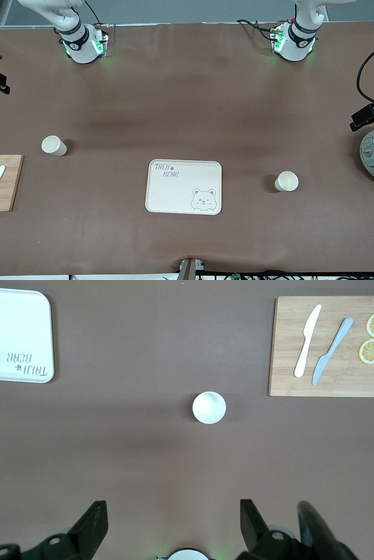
Q1. distance the wooden cutting board at (286, 368) and pixel (156, 367)
(in cm) No need to be exact. Tell me briefly.
A1. ~33 centimeters

Q2. Taking depth into account, what's the distance between pixel (22, 353) and pixel (208, 520) in cm? No need to be exact. Tell me briefly.
A2. Just about 69 centimeters.

Q3. Tell me which of the wooden cutting board at (286, 368) and pixel (208, 520) sits nearer to the lens. Answer in a sentence.
A3. That's the wooden cutting board at (286, 368).

